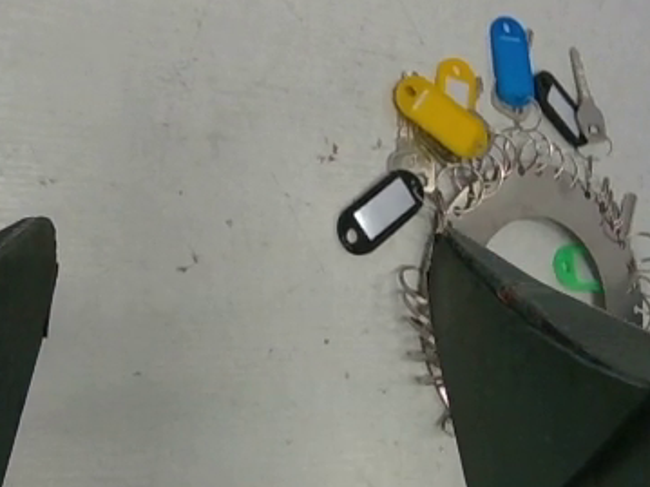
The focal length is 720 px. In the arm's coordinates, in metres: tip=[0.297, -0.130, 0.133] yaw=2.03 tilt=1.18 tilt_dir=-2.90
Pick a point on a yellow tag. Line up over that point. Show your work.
Yellow tag: at (424, 104)
Where the gripper would land: (93, 272)
Offset right in the picture ≈ 0.141 m
Offset up in the picture ≈ 0.081 m
Picture right, in the arm's axes = (cos(yaw), sin(yaw)) = (cos(2.03), sin(2.03)) = (-0.443, 0.896)
Picture up, in the arm's axes = (-sin(yaw), cos(yaw)) = (-0.896, -0.443)
Move = offset right × picture right + offset up × picture up = 0.141 × (-0.443, 0.896) + 0.081 × (-0.896, -0.443) = (-0.135, 0.090) m
Goal = tip + move = (0.297, -0.130) + (-0.135, 0.090) = (0.162, -0.040) m
Length of the move = √((-0.135)² + 0.090²) = 0.162 m
Lined up already (within 0.02 m)? 0.162 ≥ 0.02, so no
